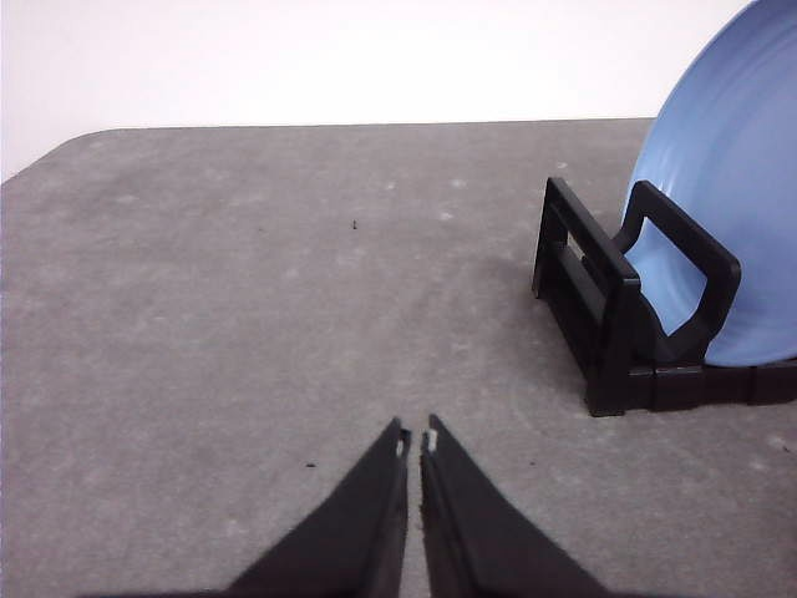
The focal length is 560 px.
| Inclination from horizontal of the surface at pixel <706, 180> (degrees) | 65 |
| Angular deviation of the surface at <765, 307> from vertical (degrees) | 34 |
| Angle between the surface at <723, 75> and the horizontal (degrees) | 86 |
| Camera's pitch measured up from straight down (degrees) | 57 |
